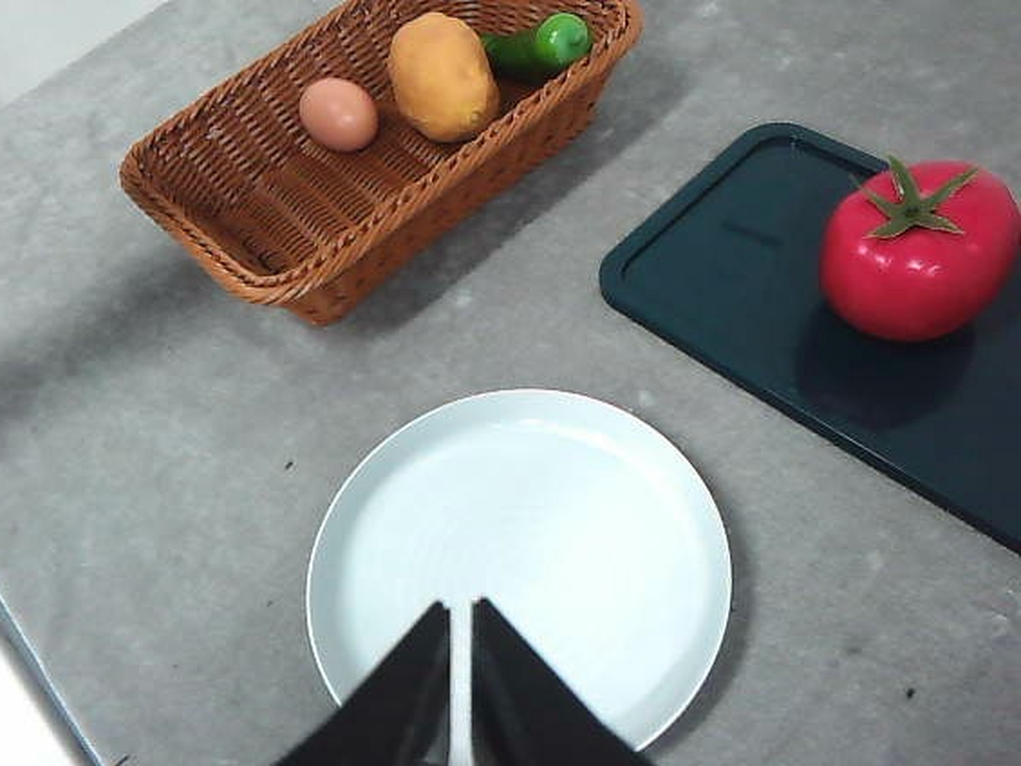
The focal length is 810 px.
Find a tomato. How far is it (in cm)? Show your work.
Position in the image: (917, 252)
Endpoints: (915, 339), (924, 161)
Span in the image = sqrt((924 - 915)^2 + (339 - 161)^2) = 178 px
Physical span ≈ 8.1 cm
Depth = focal length * physical span / span in the image = 810 * 8.1 / 178 = 36.9 cm
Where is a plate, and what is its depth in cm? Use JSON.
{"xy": [519, 575], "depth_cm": 37.1}
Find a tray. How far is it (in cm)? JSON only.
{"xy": [805, 326], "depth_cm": 40.9}
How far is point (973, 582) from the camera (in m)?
0.332
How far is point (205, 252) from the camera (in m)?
0.442
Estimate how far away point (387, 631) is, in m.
0.368
